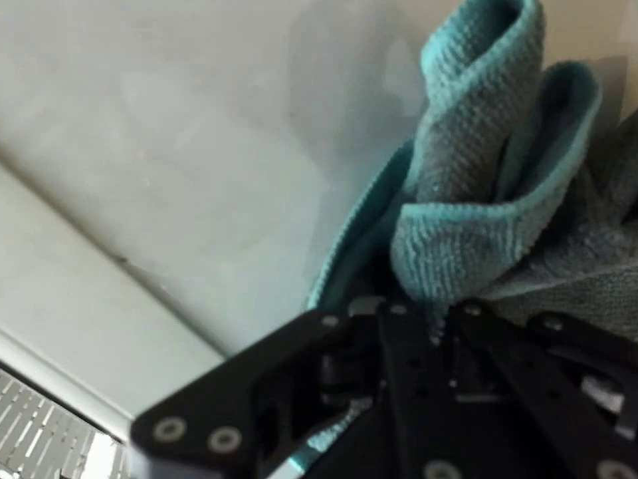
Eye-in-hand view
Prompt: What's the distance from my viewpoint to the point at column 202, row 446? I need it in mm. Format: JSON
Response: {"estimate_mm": 82}

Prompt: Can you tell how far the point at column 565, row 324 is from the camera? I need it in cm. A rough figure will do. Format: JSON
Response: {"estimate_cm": 12}

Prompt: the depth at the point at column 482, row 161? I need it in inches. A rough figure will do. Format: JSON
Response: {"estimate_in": 5}

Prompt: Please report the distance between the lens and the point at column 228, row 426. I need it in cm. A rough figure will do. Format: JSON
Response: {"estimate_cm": 9}

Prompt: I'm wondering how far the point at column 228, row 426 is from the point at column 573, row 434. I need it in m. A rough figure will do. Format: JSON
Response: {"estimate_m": 0.06}

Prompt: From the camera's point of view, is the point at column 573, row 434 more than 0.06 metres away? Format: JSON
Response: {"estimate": true}

